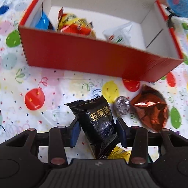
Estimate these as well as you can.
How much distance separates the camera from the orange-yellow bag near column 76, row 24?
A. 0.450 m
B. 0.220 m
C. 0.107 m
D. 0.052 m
B. 0.220 m
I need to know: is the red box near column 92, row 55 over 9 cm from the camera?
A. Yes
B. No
A. Yes
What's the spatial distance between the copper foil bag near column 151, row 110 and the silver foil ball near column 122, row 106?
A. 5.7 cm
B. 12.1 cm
A. 5.7 cm
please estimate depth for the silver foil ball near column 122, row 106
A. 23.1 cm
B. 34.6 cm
A. 23.1 cm
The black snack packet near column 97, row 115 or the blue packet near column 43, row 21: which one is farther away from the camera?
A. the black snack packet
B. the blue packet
B. the blue packet
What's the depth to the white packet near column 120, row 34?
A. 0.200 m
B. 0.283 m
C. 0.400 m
B. 0.283 m
